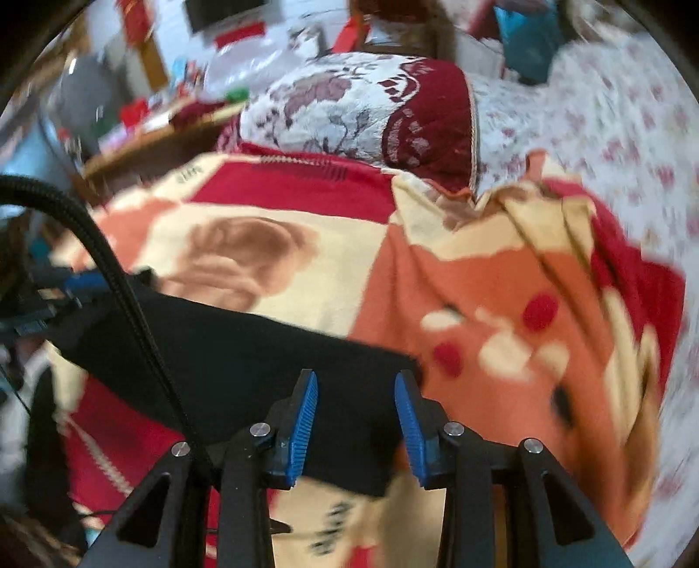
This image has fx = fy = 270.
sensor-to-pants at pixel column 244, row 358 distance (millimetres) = 205
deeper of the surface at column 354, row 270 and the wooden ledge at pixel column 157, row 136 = wooden ledge at pixel column 157, row 136
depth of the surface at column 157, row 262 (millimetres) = 283
